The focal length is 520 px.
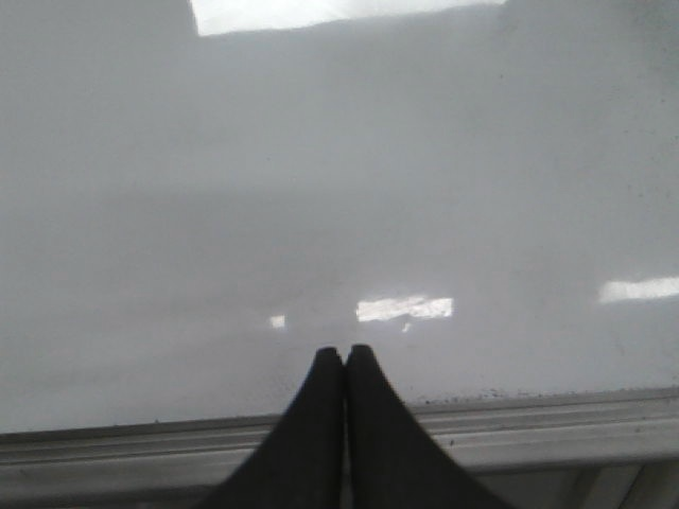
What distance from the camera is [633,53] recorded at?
18.2cm

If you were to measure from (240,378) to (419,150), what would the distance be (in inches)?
3.82

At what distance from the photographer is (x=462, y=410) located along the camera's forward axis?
6.84 inches

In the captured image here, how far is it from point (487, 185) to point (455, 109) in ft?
0.092

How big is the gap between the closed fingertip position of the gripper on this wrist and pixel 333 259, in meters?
0.064

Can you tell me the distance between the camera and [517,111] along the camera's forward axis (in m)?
0.180

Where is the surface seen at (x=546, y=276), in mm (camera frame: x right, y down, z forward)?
(69, 11, 178)

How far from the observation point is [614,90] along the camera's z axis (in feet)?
0.593

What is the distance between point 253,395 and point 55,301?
0.071 meters

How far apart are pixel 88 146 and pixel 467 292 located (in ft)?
0.445

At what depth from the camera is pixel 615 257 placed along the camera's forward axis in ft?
0.588

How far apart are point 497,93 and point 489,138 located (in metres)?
0.015

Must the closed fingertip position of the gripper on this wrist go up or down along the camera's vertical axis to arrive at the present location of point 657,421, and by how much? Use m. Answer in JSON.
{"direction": "down", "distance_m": 0.033}

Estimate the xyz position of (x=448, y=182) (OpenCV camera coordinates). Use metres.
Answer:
(0.036, -0.021, 0.178)

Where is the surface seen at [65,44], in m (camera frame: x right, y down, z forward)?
(-0.092, -0.066, 0.173)

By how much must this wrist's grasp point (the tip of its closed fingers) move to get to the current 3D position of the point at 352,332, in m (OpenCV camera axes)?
(0.002, -0.002, 0.059)

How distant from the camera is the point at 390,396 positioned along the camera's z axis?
90 millimetres

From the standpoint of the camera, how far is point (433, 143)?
0.178 meters

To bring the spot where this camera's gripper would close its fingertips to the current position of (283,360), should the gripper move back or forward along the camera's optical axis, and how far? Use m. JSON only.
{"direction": "forward", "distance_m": 0.055}

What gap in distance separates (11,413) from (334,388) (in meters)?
0.131

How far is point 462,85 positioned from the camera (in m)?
0.178

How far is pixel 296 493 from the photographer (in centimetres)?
6.4
